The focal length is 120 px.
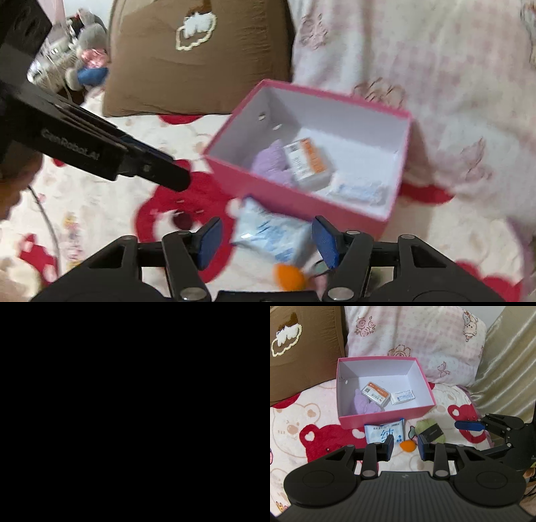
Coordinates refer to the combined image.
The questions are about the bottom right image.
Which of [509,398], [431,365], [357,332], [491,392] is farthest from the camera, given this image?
[491,392]

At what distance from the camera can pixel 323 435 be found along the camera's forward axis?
0.321 metres

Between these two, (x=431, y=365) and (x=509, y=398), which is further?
(x=509, y=398)

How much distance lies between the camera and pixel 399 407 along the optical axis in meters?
0.451

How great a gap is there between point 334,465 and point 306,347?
39.0 cm

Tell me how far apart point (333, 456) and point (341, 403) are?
331 millimetres

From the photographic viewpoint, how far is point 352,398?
40.7 centimetres

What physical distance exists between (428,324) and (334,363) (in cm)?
35.7

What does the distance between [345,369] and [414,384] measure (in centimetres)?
26.7

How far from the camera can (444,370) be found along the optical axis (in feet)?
1.665

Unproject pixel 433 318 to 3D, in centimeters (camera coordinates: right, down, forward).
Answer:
(10.3, -32.0, 34.8)

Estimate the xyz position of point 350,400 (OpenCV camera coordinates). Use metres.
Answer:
(-0.185, -0.027, 0.402)

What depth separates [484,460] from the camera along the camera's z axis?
0.066 meters

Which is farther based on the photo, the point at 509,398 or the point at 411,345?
the point at 509,398

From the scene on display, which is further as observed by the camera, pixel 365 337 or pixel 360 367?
pixel 360 367

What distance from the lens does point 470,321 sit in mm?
382

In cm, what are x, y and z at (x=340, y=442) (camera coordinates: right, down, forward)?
(-19.3, 10.2, 33.2)

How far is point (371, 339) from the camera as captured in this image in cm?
35.6

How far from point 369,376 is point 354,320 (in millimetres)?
231

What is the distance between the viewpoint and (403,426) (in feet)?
1.299

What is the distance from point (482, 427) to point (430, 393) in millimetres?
224

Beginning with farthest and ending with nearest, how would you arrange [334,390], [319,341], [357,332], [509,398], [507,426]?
1. [509,398]
2. [334,390]
3. [357,332]
4. [319,341]
5. [507,426]

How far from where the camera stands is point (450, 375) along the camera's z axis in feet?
1.736
